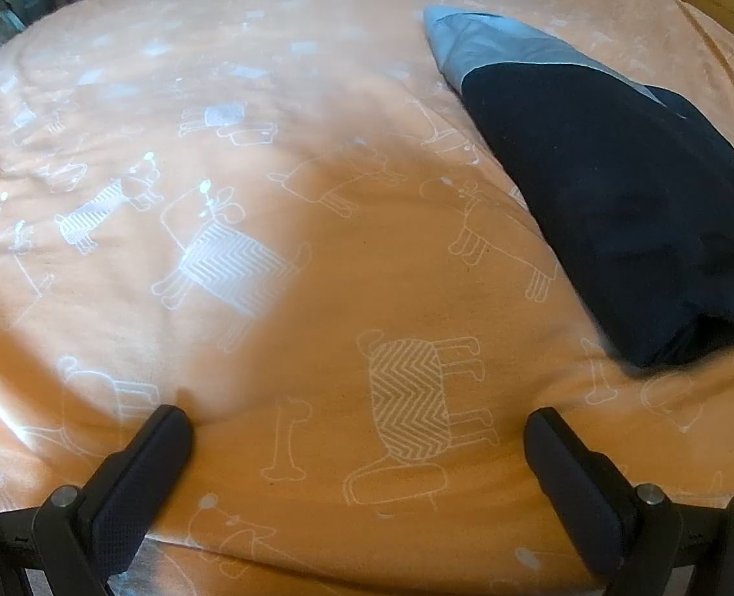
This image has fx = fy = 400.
The actual distance between point x=172, y=380 and point x=73, y=321 is close to 44 mm.
The actual distance between point x=428, y=302 and point x=405, y=193 is close to 49 mm.
The actual distance between point x=226, y=288 and point x=102, y=467 is close to 64 mm.
Point x=172, y=380 lies at roughly 98 mm from the camera.
Point x=102, y=467 has a depth from the camera of 69 mm.
The camera sees point x=73, y=321 at a depth of 103 mm.
The camera's distance to point x=405, y=193 is greater than its distance to point x=226, y=288 by 29 mm.
